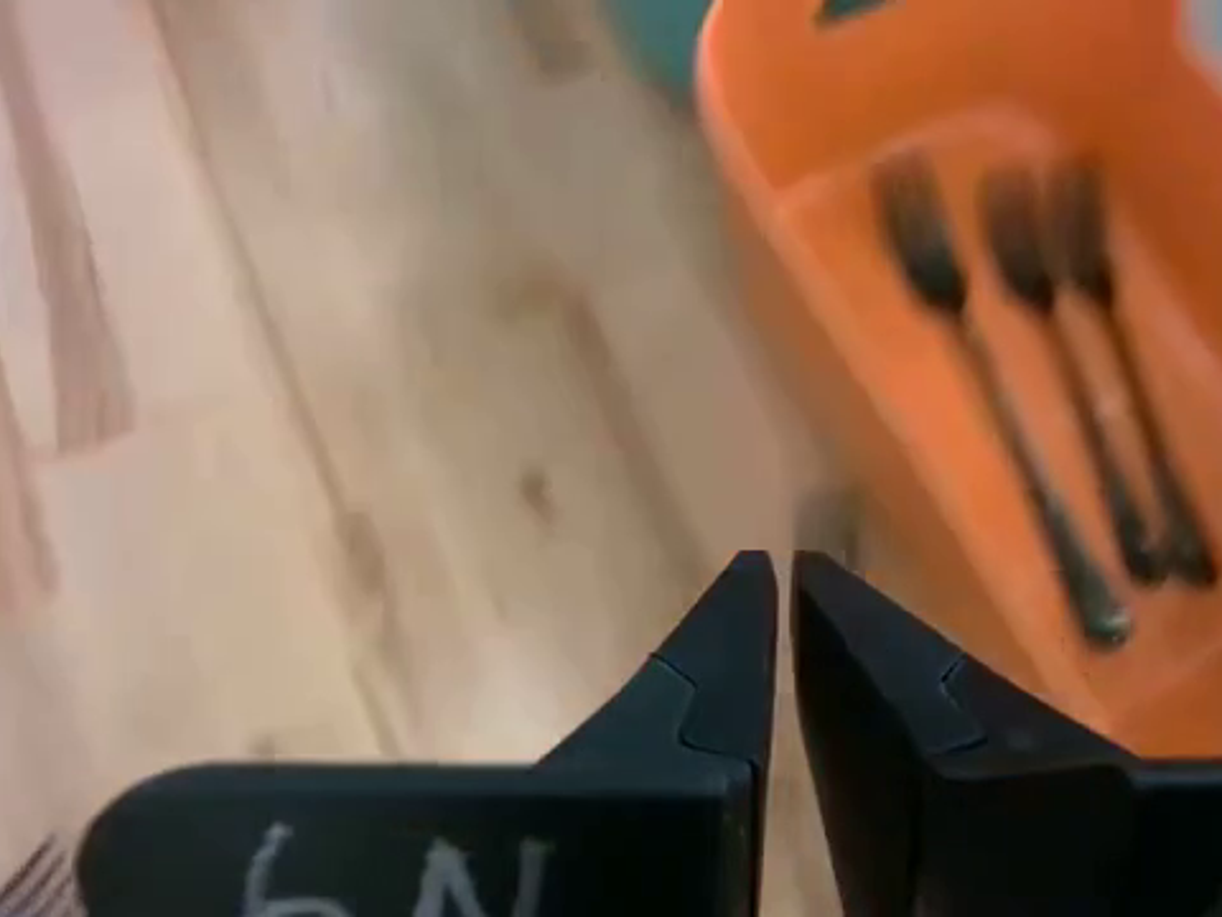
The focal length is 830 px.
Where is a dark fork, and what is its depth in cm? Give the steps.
Pixel: (907, 192)
Endpoints: (889, 164), (1108, 646)
Span in the image = √((1108 − 889)² + (646 − 164)²) = 529 px
Real span ≈ 20.6 cm
Distance = focal length × real span ÷ span in the image = 830 × 20.6 ÷ 529 = 32.3 cm
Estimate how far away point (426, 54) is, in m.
0.36
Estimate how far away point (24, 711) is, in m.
0.29
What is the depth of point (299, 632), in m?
0.30
